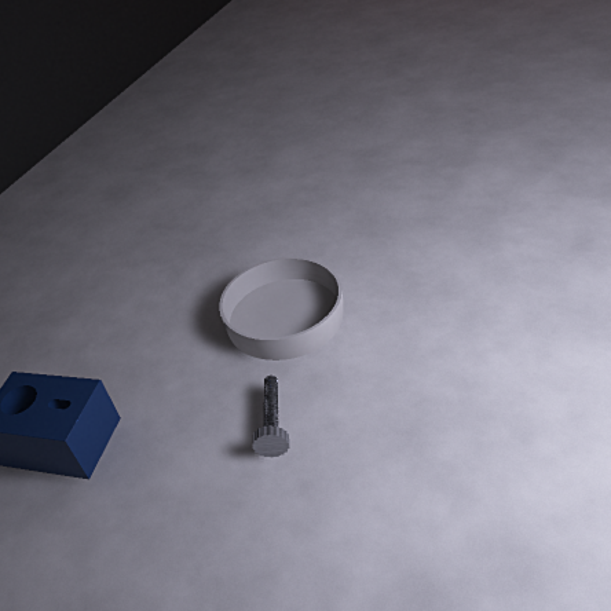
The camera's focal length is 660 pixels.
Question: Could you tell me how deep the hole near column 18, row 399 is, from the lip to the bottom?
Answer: 2 cm

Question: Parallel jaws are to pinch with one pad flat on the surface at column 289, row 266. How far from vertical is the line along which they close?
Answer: 86°

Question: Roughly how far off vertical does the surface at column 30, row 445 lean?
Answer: 0°

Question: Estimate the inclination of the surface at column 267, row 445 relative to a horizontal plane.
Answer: 90°

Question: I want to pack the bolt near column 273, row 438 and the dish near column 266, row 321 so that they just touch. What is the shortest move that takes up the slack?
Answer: 3 cm

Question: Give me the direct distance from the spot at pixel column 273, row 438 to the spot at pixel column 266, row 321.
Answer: 16 cm

